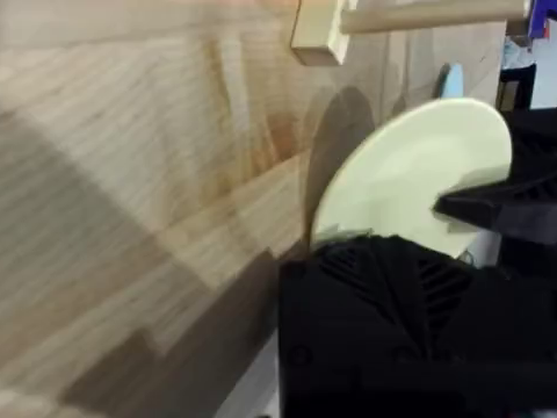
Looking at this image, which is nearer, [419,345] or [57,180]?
[57,180]

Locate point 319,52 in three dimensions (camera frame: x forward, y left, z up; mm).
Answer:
(151, -15, 55)

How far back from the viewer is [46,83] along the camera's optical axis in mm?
77

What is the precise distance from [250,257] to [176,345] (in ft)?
0.132

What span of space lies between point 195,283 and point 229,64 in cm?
6.4

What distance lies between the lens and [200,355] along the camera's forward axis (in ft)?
0.431

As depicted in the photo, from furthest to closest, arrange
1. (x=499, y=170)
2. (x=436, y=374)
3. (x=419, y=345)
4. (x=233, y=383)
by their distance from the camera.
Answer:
(x=499, y=170)
(x=233, y=383)
(x=419, y=345)
(x=436, y=374)

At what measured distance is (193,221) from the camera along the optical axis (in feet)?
0.390

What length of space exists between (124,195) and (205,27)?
50 millimetres

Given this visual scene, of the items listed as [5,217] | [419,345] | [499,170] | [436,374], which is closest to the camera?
[5,217]

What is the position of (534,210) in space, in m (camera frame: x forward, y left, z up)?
(0.205, -0.122, -0.001)

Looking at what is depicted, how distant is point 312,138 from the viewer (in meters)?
0.177

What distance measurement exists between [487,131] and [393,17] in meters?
0.091

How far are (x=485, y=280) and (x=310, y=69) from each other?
0.340 feet

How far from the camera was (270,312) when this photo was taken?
0.168 metres

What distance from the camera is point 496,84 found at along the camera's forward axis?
86.3 centimetres

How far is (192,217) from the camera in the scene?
0.118 m

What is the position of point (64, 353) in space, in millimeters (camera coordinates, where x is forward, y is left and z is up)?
(89, 46, -31)

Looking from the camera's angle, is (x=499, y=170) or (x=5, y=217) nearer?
(x=5, y=217)

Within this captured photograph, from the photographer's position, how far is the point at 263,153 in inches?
5.75

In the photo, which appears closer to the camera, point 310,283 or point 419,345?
point 419,345

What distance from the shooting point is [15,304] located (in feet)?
0.256

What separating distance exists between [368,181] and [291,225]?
4.1 cm
